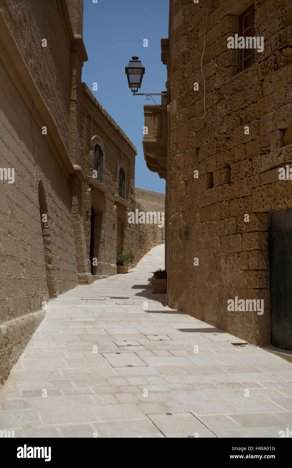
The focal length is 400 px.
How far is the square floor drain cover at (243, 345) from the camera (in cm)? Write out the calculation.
Endpoints: (231, 344), (252, 346)
True size ~ 27.0 cm
Size in pixels = sqrt((252 - 231)**2 + (346 - 344)**2) = 21 px
Distance from the camera = focal length * true size / size in pixels = 400 * 27.0 / 21 = 514.3 cm
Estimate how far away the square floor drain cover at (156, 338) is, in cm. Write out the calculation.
Endpoints: (146, 337), (170, 337)
True size ~ 31.8 cm
Size in pixels = 170 - 146 = 24 px
Distance from the camera = focal length * true size / size in pixels = 400 * 31.8 / 24 = 530.0 cm
